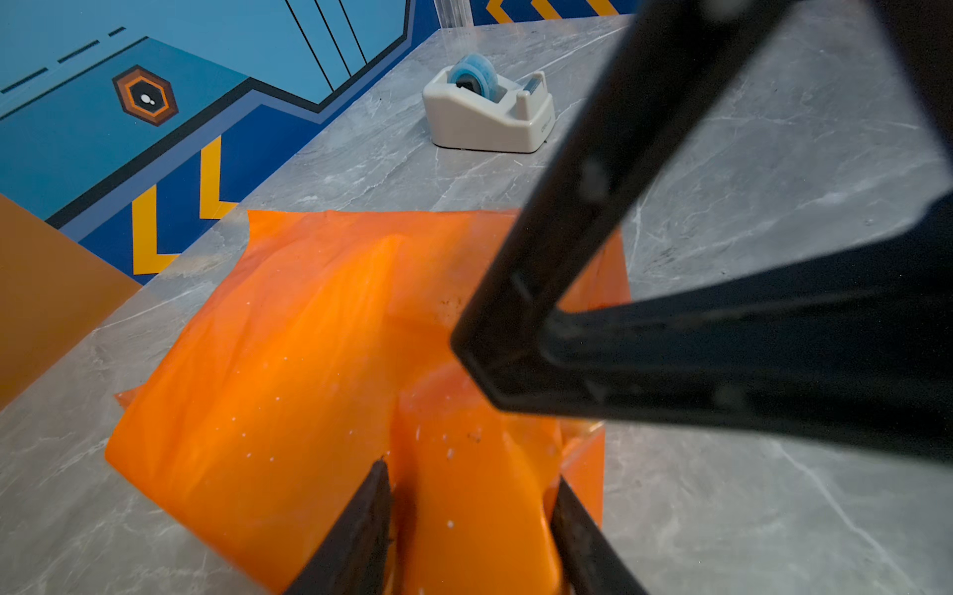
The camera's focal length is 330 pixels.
After a 60 millimeters push forward along its pointing axis, is the end effector still shy of the wrapping paper at pixel (289,361)? Answer: no
Would moving the gripper 100 millimeters in its pointing direction leave it still before the white tape dispenser at pixel (487,111)? Answer: yes
left or right of the jaws: the white tape dispenser at pixel (487,111) Answer: right
Relative to the gripper, how far over to the left or right is the wrapping paper at pixel (289,361)? (Unit: millimetres) A rough figure will do. Answer: left 66 millimeters
